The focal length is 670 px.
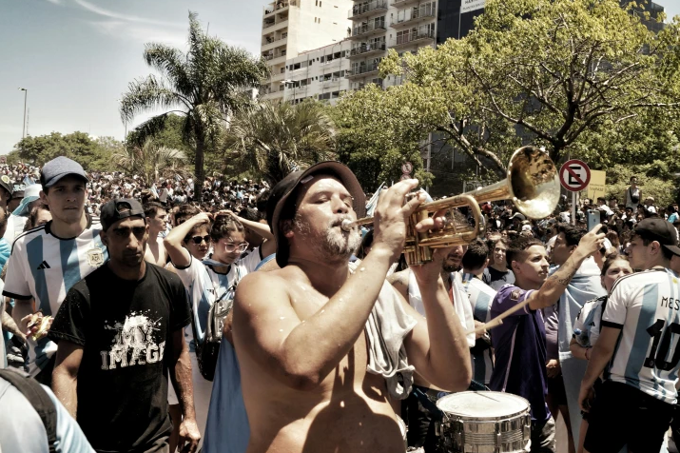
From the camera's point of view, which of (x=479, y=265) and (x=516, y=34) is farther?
(x=516, y=34)

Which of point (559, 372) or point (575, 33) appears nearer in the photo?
point (559, 372)

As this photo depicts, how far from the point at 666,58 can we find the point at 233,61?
16.4m

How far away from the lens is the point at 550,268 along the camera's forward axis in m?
6.23

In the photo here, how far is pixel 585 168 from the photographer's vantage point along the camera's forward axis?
11.2 meters

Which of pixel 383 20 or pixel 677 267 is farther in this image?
pixel 383 20

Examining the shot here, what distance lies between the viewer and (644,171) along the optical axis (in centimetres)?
3579

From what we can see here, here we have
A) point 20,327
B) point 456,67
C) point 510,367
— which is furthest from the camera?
point 456,67

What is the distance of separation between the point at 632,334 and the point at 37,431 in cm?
396

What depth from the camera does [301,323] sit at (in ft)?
7.18

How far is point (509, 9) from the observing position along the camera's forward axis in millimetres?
23506

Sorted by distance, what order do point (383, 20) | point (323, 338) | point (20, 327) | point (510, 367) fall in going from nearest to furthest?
point (323, 338) → point (20, 327) → point (510, 367) → point (383, 20)

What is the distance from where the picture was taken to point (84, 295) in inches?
142

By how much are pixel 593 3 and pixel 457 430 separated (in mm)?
22699

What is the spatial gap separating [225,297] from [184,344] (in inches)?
23.6

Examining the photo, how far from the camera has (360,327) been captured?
7.00 ft

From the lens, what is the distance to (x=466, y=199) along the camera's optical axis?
90.6 inches

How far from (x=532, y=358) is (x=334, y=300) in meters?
3.11

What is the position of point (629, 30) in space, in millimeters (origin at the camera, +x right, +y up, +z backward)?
(9005, 6086, -20961)

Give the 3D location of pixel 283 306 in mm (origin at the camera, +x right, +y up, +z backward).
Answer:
(-193, -276, -2316)

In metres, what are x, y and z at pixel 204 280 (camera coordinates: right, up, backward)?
(-1.09, -0.43, -5.42)

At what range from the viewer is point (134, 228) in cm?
381

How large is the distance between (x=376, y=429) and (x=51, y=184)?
2.91 m
